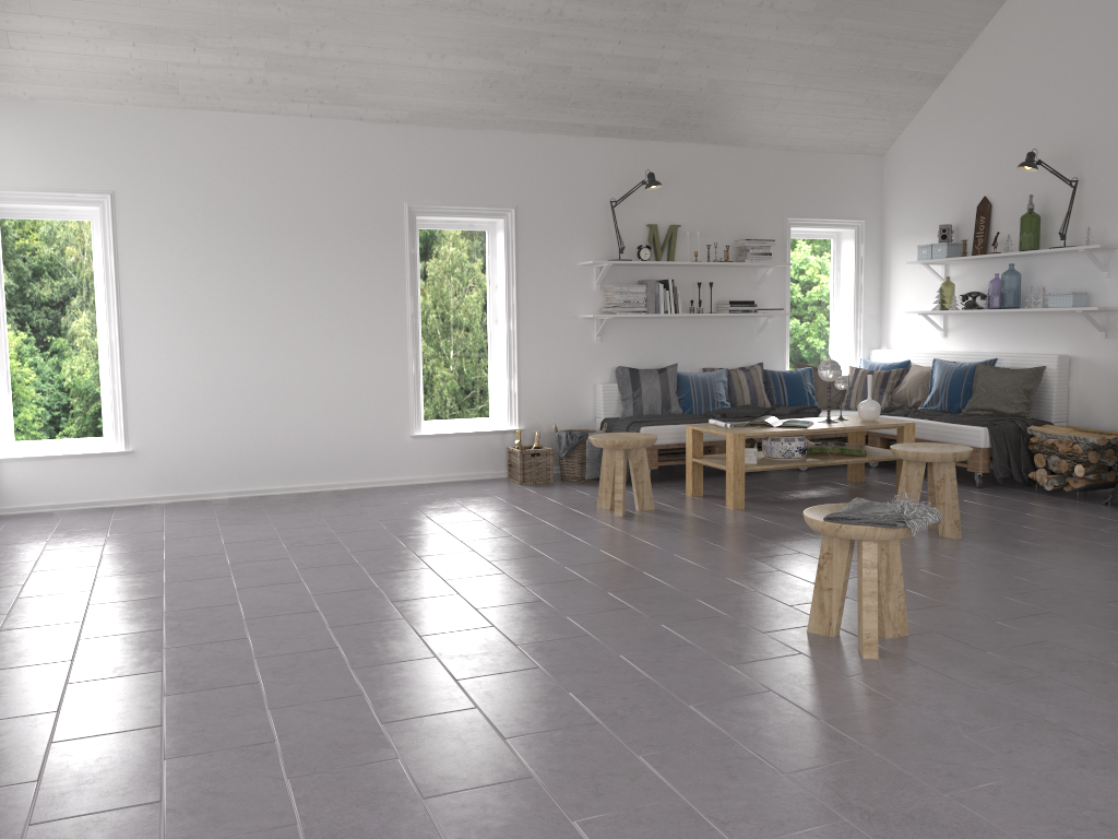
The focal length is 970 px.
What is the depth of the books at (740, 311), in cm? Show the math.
Edges: (718, 311), (758, 310)
Real size ≈ 33.0 cm
Apparent size = √((758 - 718)² + (311 - 310)²) = 40 px
Depth = focal length × real size / apparent size = 970 × 33.0 / 40 = 800.2 cm
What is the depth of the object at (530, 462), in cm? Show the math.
Edges: (510, 463), (544, 463)
Real size ≈ 25.4 cm
Apparent size = 544 - 510 = 34 px
Depth = focal length × real size / apparent size = 970 × 25.4 / 34 = 724.6 cm
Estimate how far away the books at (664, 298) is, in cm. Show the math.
Edges: (663, 279), (666, 313)
Real size ≈ 27.4 cm
Apparent size = √((666 - 663)² + (313 - 279)²) = 34 px
Depth = focal length × real size / apparent size = 970 × 27.4 / 34 = 781.7 cm
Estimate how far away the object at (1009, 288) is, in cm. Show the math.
Edges: (1010, 263), (1010, 308)
Real size ≈ 33.8 cm
Apparent size = 308 - 263 = 45 px
Depth = focal length × real size / apparent size = 970 × 33.8 / 45 = 728.6 cm
